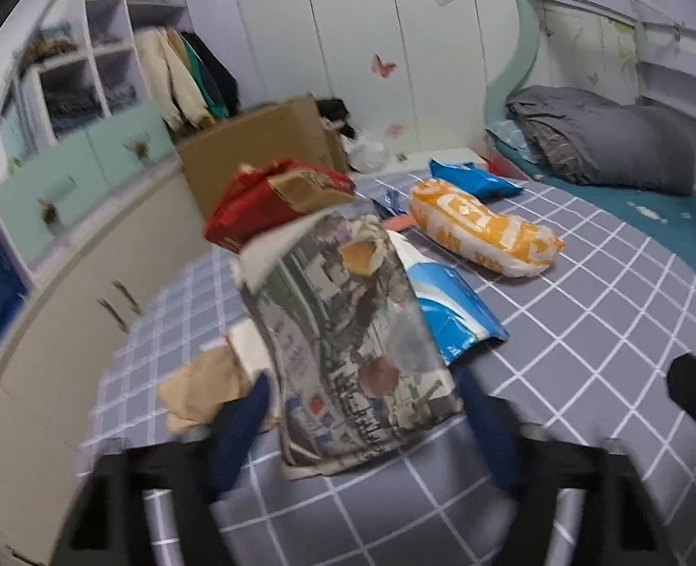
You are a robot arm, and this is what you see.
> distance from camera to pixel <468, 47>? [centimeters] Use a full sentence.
The range from the camera to pixel <468, 47> is 104.8 cm.
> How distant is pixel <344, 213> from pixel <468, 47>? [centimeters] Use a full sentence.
The estimated distance from pixel <344, 213> to pixel <468, 47> is 156.6 cm.
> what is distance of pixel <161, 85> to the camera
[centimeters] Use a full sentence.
The camera is separated from pixel <161, 85> by 78.4 cm.
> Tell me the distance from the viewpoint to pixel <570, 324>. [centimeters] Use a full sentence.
Relative to the camera, pixel <570, 324> sits at a depth of 15.3 cm.
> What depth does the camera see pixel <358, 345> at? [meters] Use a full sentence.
Seen from the camera, pixel <358, 345> lies at a depth of 0.114 m.
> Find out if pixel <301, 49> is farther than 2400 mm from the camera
No
